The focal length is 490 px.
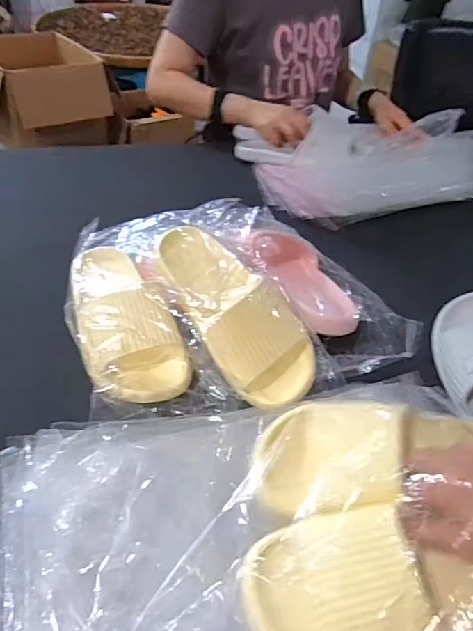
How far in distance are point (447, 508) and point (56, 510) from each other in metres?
0.289

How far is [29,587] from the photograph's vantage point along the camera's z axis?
35.6 centimetres

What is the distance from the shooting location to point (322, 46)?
112.6 centimetres

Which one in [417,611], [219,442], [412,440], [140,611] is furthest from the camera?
[219,442]

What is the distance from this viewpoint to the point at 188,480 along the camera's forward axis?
423 millimetres

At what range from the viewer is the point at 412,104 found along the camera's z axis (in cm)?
183.6

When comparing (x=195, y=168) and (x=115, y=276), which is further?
(x=195, y=168)

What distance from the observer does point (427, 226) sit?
0.953 meters

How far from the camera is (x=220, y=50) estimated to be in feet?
3.541

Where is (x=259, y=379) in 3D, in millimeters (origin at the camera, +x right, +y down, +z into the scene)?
(24, 66, 506)

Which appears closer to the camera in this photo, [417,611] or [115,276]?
[417,611]

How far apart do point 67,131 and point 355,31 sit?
1.398m

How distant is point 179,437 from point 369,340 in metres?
0.268

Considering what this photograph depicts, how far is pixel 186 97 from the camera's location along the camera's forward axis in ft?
3.317

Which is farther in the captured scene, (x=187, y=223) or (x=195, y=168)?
(x=195, y=168)

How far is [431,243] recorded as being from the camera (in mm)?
953

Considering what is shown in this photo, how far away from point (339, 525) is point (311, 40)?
3.548ft

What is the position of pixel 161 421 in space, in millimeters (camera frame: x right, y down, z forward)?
(-71, 100, 466)

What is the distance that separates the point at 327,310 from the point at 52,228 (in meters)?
0.737

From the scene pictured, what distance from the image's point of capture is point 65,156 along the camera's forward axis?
1100 millimetres

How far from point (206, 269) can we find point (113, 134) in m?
1.983

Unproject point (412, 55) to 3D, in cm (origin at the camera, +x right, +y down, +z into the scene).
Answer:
(60.2, -89.1, 169.0)

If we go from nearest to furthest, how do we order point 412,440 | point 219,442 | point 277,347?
point 412,440, point 219,442, point 277,347
